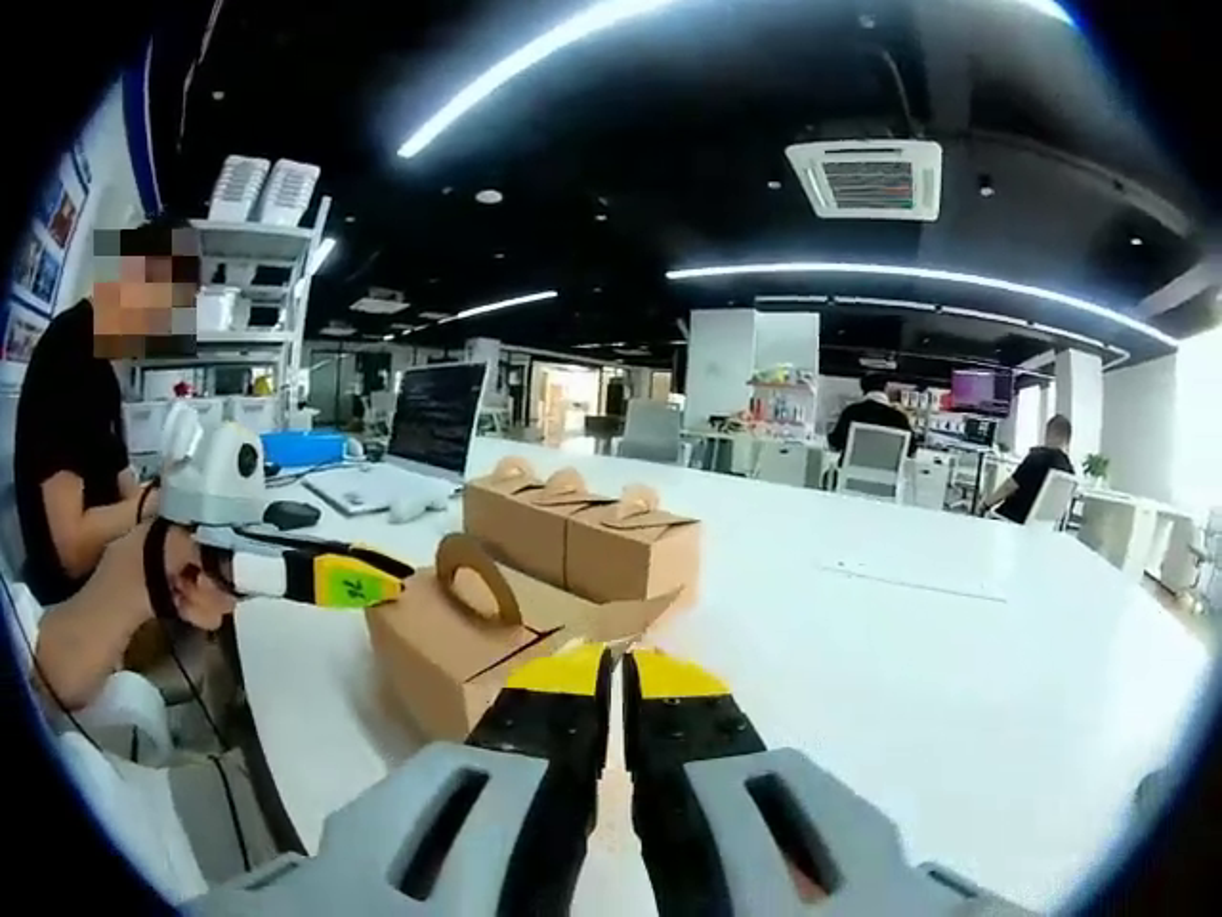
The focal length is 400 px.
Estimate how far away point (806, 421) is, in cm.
361.2
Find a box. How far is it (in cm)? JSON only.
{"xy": [634, 549], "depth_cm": 32.6}
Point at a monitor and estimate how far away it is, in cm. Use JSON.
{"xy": [440, 396], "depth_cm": 80.5}
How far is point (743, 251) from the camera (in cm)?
348.5
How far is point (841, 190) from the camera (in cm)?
177.5
